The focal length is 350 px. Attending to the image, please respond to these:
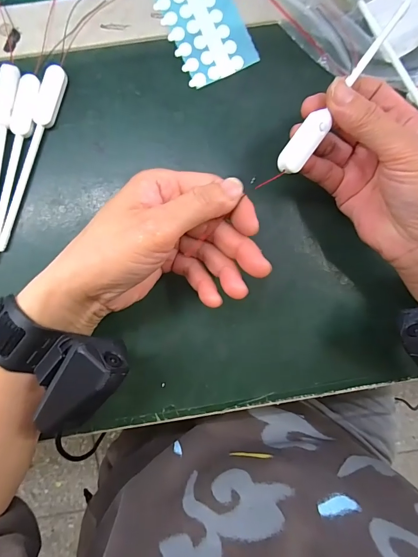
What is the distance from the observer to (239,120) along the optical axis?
27.5 cm

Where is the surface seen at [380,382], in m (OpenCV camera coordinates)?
(0.143, 0.086, 0.289)

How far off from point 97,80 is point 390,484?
1.248ft

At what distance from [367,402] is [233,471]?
0.269 m

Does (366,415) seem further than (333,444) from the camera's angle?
Yes

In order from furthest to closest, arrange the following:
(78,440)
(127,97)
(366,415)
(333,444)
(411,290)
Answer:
(78,440) → (366,415) → (333,444) → (127,97) → (411,290)

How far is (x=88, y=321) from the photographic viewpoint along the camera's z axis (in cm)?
22.1

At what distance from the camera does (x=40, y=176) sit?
270mm

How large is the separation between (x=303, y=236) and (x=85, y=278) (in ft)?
0.569

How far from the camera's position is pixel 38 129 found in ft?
0.866

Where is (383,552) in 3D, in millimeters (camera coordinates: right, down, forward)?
(106, 167, 213)

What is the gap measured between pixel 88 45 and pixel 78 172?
100 millimetres

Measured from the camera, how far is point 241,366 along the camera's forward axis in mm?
277

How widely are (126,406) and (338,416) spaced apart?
30.0 centimetres

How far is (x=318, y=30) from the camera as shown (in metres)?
0.233

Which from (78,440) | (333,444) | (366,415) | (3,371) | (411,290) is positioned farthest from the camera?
(78,440)

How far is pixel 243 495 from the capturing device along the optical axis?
0.799 ft

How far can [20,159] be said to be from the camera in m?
0.266

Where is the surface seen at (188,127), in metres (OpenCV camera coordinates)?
(-0.017, -0.120, 0.273)

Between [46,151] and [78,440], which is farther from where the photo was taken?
[78,440]

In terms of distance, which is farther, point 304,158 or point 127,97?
point 127,97

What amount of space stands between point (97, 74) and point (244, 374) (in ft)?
0.871

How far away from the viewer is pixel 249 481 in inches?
10.04
